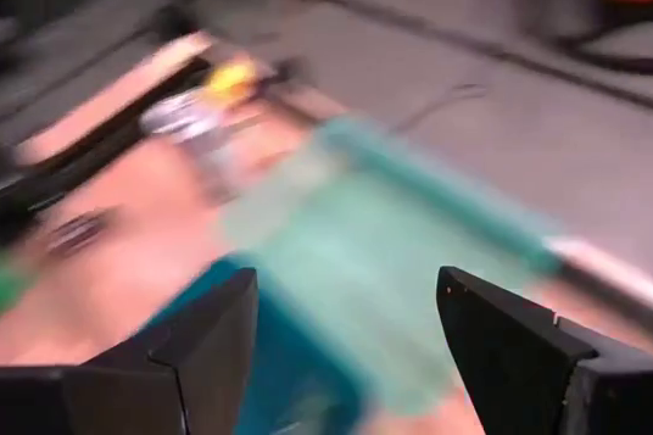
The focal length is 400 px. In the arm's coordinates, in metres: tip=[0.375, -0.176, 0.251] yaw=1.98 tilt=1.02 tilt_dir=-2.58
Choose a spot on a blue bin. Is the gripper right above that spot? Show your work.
Blue bin: at (303, 392)
Where the gripper would land: (404, 430)
Gap right in the picture ~ -0.079 m
Gap up in the picture ~ 0.030 m
Picture right, in the arm's axes = (cos(yaw), sin(yaw)) = (cos(1.98), sin(1.98)) = (-0.398, 0.917)
Picture up, in the arm's axes = (-sin(yaw), cos(yaw)) = (-0.917, -0.398)
Move = gap right * picture right + gap up * picture up = -0.079 * (-0.398, 0.917) + 0.030 * (-0.917, -0.398) = (0.004, -0.084) m
Goal = tip + move = (0.375, -0.176) + (0.004, -0.084) = (0.379, -0.260) m
Distance to move = sqrt(0.004**2 + (-0.084)**2) = 0.084 m
Lined up (within 0.02 m)? 0.084 >= 0.02, so no
